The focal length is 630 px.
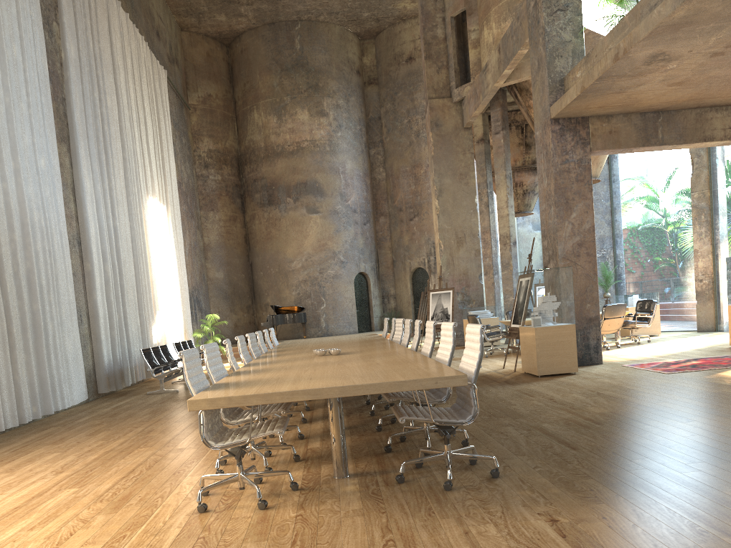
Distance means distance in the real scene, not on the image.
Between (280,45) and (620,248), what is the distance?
1720 cm

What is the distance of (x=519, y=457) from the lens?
4500mm

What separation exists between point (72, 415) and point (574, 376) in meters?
7.30

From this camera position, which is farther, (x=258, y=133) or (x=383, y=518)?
(x=258, y=133)

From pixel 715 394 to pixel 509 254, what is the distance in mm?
9877

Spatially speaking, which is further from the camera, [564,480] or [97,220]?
[97,220]

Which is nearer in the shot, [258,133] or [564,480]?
[564,480]

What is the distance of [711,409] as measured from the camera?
5.68 metres

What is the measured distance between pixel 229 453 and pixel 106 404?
7.19 m

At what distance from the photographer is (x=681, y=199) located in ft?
109

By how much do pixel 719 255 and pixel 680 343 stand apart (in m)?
20.6

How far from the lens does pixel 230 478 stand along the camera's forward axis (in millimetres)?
4002

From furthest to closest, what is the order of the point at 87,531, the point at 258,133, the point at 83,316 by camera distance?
the point at 258,133 → the point at 83,316 → the point at 87,531

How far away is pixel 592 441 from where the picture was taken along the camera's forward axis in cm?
482

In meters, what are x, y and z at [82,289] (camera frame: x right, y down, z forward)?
(-5.04, 0.28, 11.30)

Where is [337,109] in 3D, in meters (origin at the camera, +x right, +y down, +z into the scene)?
(-1.02, -5.92, 23.95)

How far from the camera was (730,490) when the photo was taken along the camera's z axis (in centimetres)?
339

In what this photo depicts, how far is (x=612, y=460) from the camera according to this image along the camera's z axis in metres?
4.21

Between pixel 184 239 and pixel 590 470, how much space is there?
1772 centimetres

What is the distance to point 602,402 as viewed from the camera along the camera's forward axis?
6488 millimetres

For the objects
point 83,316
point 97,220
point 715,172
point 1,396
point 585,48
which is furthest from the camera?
point 715,172

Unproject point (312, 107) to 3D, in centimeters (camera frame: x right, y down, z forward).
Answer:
(-190, -589, 2356)

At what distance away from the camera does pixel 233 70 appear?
81.9ft
